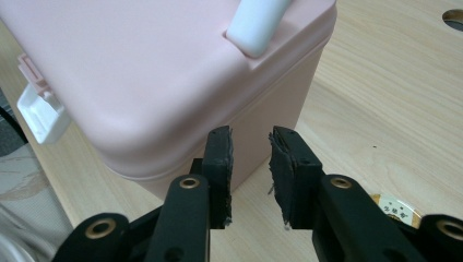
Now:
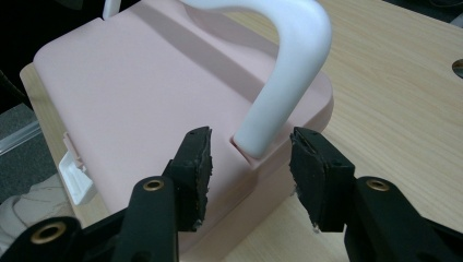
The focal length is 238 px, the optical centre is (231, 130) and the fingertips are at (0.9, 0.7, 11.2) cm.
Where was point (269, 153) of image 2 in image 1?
[267, 53]
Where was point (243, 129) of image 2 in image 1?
[240, 19]
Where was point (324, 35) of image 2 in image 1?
out of view
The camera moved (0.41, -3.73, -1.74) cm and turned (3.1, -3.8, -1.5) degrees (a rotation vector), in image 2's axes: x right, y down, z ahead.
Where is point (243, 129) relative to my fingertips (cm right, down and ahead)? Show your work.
Same point in image 1: (240, 19)
Lens distortion: small
Corrected for the turn = (240, 19) rotated by (-3.1, 3.8, 1.5) degrees = (258, 34)
Disparity in y = 34 - 129 = -95 px
Pixels from centre = 34 - 130 = -96 px
Depth = (focal length × move down - pixels from centre × move ahead) / disparity = (238 × (-3.73) - (-96) × (-1.74)) / (-95) = (-887.74 - 167.04) / (-95) = -1054.78 / (-95) = 11.1 cm
Right of the camera = (x - centre x) × depth / focal length = (243 - 231) × 11.1 / 238 = 0.6 cm
Down from the camera = (y - centre y) × depth / focal length = (129 - 130) × 11.1 / 238 = 0.0 cm
From the fingertips = (right, down, depth) - fingertips = (0.6, 0.0, 11.1) - (0.9, 0.7, 11.2) = (-0.3, -0.7, -0.1) cm
Between the fingers? yes
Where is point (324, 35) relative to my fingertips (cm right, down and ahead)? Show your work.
Same point in image 1: out of view, so can't triangulate
Estimated depth ≈ 9.9 cm
Right of the camera = (x - centre x) × depth / focal length = (324 - 231) × 9.9 / 238 = 3.9 cm
Down from the camera = (y - centre y) × depth / focal length = (35 - 130) × 9.9 / 238 = -4.0 cm
From the fingertips = (right, down, depth) - fingertips = (3.9, -4.0, 9.9) - (0.9, 0.7, 11.2) = (3.0, -4.7, -1.3) cm
Between the fingers? no
